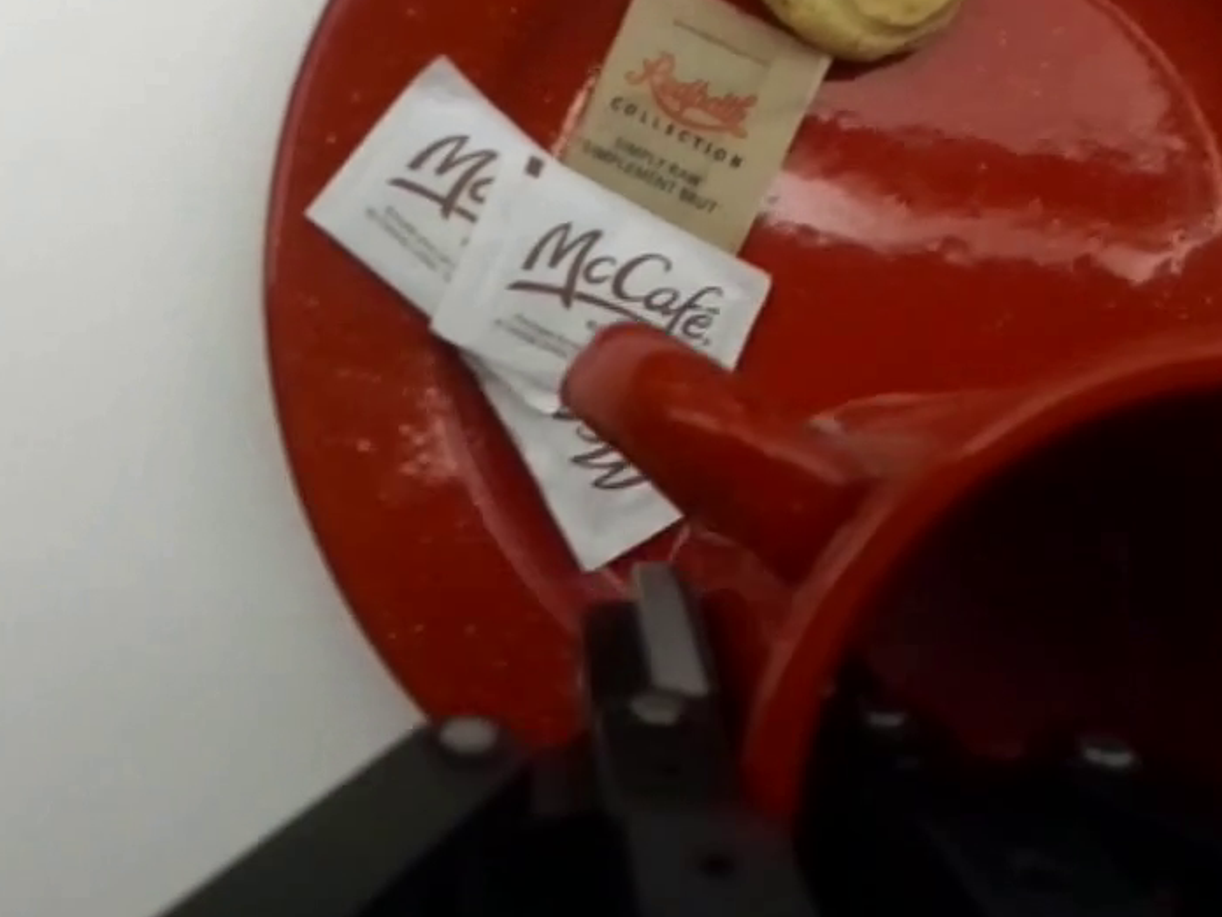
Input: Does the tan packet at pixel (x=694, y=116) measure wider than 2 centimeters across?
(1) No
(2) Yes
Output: 2
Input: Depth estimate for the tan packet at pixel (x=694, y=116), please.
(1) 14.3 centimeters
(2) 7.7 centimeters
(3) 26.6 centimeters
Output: 3
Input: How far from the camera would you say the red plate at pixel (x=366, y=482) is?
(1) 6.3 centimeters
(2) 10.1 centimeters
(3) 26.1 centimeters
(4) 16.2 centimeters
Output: 3
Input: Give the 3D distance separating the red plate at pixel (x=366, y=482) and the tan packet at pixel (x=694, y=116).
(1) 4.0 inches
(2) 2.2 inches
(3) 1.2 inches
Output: 1
